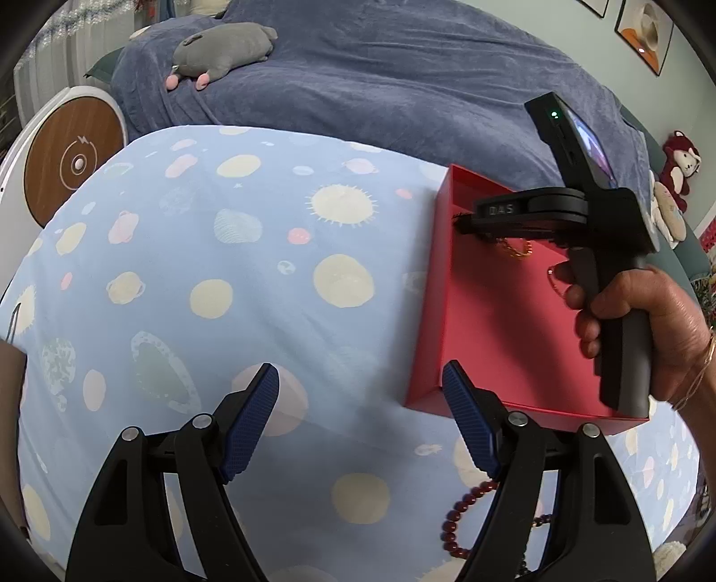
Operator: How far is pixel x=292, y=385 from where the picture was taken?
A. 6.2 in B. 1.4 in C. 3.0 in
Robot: A
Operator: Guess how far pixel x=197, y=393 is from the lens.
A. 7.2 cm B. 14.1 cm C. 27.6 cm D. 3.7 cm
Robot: B
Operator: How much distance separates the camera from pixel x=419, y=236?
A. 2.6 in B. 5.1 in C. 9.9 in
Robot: C
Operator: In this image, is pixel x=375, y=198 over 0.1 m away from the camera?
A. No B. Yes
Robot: B
